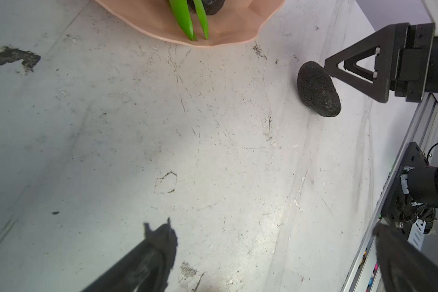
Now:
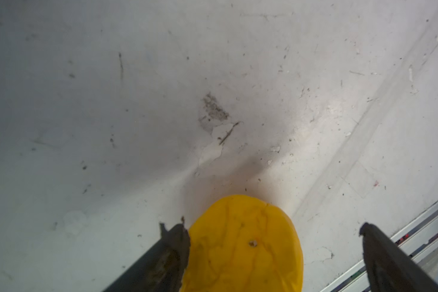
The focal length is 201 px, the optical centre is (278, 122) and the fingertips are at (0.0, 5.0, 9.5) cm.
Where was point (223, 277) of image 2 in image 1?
out of view
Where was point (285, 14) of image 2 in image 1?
[220, 200]
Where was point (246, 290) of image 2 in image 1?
out of view
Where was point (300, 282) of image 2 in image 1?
out of view
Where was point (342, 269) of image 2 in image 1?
out of view
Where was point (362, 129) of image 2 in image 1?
[280, 245]
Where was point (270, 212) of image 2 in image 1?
out of view
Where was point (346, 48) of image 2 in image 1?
[257, 203]
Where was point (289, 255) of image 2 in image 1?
out of view
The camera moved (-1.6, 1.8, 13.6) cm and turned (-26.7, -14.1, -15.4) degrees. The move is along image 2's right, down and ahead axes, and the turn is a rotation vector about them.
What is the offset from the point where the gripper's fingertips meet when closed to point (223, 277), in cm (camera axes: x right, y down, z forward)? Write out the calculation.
In image 1: out of view, so can't triangulate
Depth by eye ≈ 8.7 cm
Right of the camera ≈ -2.4 cm
Down from the camera ≈ 6.3 cm
Offset = (right, down, depth) - fingertips = (-2.4, 6.3, 8.7) - (0.0, 5.0, 9.5) = (-2.4, 1.3, -0.8) cm
Would closing now pinch that exact spot? maybe
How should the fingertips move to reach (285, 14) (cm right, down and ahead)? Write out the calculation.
In image 1: (220, 200)
Lens distortion: small, but non-square pixels can throw off triangulation
Depth by eye ≈ 11.9 cm
Right of the camera ≈ 0.4 cm
Down from the camera ≈ -6.0 cm
Offset = (right, down, depth) - fingertips = (0.4, -6.0, 11.9) - (0.0, 5.0, 9.5) = (0.4, -11.0, 2.4) cm
Would closing now pinch that exact spot? no
